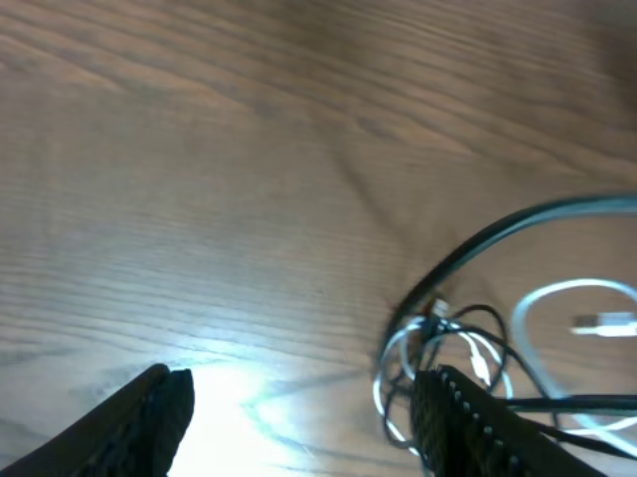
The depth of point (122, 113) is 11.4 inches.
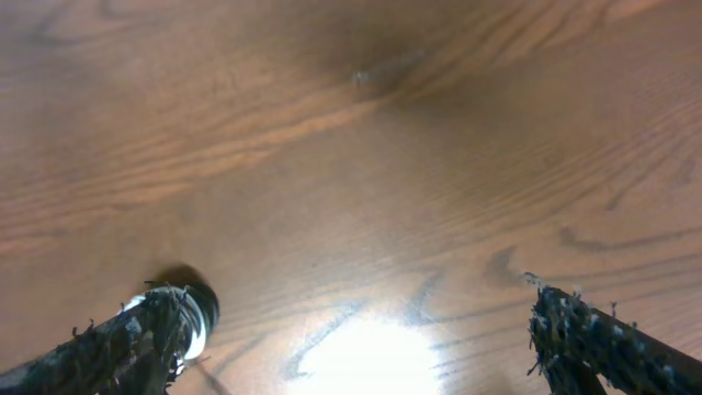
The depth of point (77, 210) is 16.1 inches.
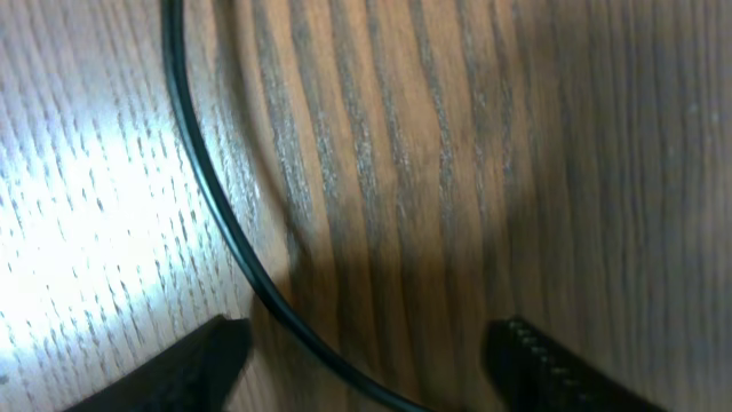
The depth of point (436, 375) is 4.5 inches.
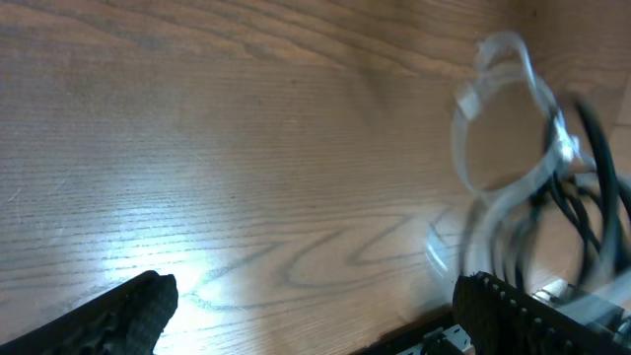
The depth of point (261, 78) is 11.1 inches.
